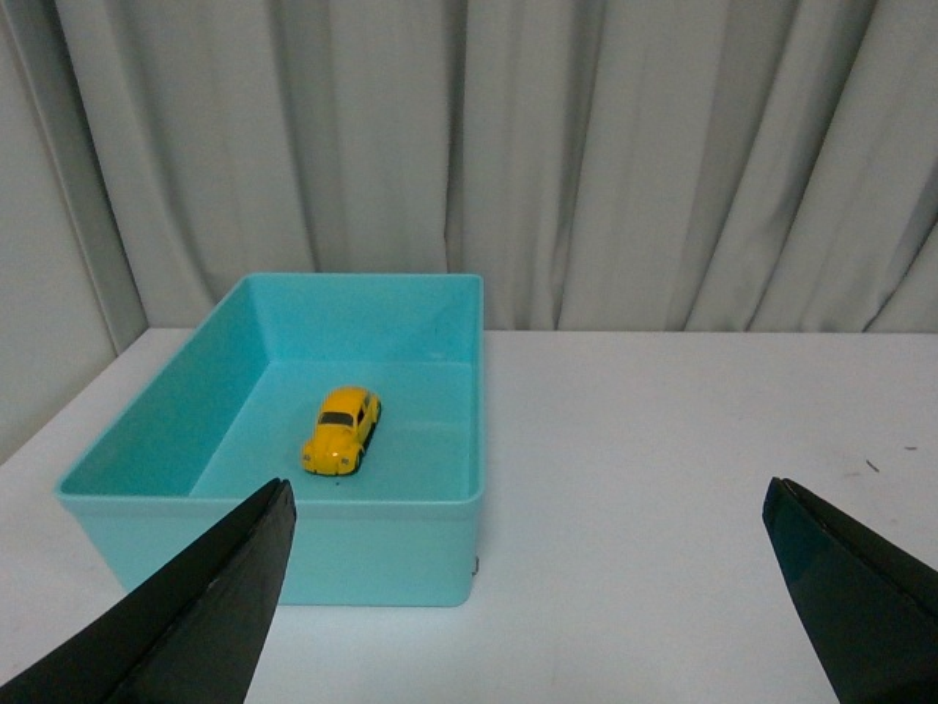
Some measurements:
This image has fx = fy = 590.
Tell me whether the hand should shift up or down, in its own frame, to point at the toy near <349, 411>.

It's down in the gripper's frame.

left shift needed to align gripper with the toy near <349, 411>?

yes

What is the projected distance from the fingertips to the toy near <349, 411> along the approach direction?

About 308 mm along the axis.

